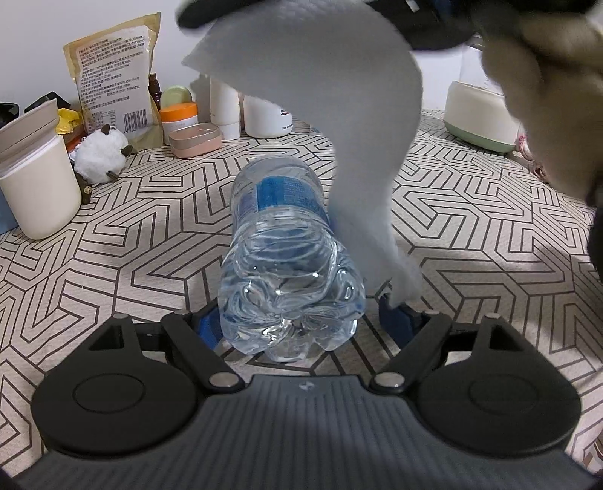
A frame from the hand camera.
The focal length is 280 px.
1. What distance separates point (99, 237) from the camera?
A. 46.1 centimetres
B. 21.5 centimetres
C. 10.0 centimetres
B.
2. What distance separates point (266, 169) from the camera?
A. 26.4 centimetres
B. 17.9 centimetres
B.
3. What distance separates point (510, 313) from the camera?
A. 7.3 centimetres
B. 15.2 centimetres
B.
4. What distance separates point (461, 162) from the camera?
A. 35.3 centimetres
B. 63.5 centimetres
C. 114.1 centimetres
A.
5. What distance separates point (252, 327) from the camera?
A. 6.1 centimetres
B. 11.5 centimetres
B.
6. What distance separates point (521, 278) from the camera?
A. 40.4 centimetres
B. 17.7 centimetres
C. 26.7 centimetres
B.
